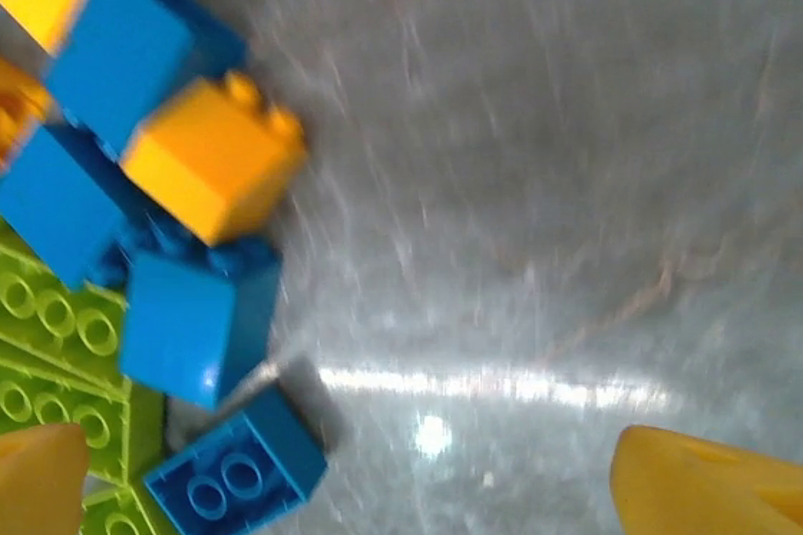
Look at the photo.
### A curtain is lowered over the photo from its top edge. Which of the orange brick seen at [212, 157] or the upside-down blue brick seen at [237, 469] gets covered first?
The orange brick.

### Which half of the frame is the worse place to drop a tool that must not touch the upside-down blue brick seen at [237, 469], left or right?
Left.

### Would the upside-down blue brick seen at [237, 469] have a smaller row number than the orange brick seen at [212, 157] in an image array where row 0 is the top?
No.

